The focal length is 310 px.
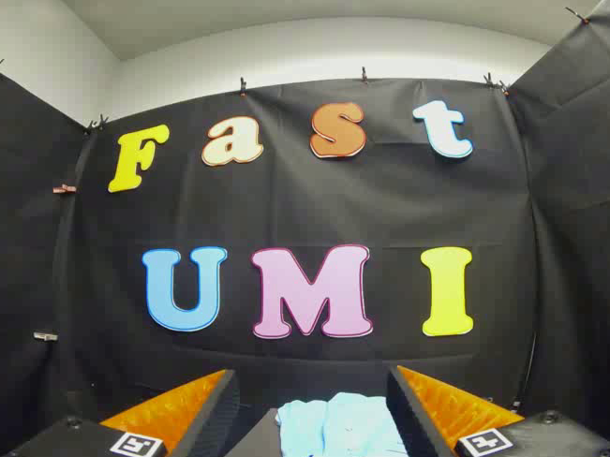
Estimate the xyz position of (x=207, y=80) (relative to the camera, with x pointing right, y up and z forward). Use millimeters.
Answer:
(-534, 933, 1434)

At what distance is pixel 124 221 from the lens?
102.9cm

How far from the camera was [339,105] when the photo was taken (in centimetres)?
102.9

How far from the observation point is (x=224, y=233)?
94.6cm

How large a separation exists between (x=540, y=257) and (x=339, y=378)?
0.73 m

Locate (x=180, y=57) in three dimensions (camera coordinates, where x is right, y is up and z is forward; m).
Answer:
(-0.816, 1.288, 1.585)

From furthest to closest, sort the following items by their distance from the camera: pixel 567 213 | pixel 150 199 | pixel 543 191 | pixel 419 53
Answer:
pixel 419 53 > pixel 150 199 > pixel 543 191 > pixel 567 213

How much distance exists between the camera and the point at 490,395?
2.110ft

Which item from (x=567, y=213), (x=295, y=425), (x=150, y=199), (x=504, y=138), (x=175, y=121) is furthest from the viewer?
(x=175, y=121)

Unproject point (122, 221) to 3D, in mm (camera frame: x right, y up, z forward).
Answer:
(-700, 40, 1031)

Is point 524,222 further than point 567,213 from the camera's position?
Yes

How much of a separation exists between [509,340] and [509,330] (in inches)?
1.42

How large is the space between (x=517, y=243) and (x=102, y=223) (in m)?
1.49

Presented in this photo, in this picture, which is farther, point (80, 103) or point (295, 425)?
point (80, 103)

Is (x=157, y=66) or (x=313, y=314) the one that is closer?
(x=313, y=314)

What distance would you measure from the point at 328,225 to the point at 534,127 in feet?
2.67

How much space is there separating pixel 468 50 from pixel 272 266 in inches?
66.57

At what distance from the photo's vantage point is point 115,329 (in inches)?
35.34

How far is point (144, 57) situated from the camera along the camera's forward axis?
5.555 ft

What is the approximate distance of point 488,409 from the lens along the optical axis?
8.1 centimetres

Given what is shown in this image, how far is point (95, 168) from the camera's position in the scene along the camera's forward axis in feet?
3.80

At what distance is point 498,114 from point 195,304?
4.311ft

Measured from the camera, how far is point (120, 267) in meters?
0.97
